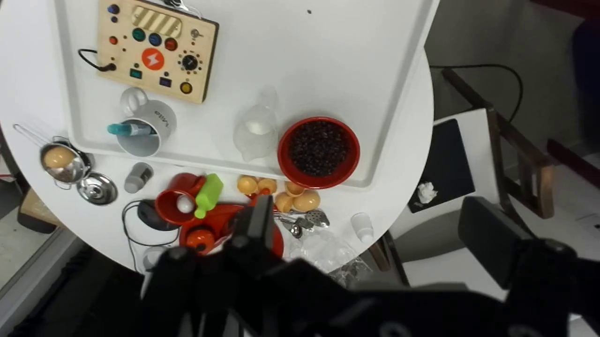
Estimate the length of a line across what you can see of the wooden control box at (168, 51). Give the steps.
Real size ~ 19.9 cm
Edges: (98, 33), (211, 63)
Apparent size = sqrt((211 - 98)**2 + (63 - 33)**2) = 117 px
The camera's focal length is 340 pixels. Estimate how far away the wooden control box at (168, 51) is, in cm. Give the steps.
Distance from the camera = focal length * real size / apparent size = 340 * 19.9 / 117 = 57.8 cm
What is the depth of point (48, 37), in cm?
62.8
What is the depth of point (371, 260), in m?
1.020
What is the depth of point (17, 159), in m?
0.748
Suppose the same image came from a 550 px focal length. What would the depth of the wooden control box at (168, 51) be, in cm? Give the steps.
Distance from the camera = focal length * real size / apparent size = 550 * 19.9 / 117 = 93.5 cm
